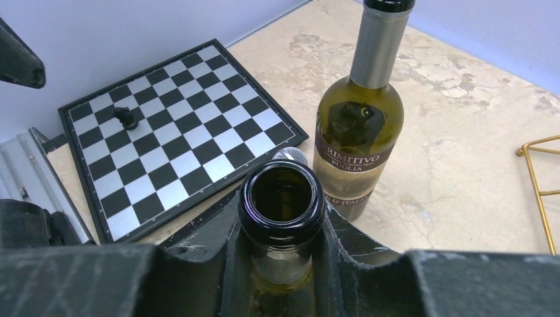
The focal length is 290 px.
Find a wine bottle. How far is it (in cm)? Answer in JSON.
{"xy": [360, 112], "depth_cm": 22.0}
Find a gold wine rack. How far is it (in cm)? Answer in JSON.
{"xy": [527, 146], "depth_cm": 42.4}
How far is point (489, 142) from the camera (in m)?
0.445
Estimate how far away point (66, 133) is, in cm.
46.6
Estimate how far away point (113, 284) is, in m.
0.031
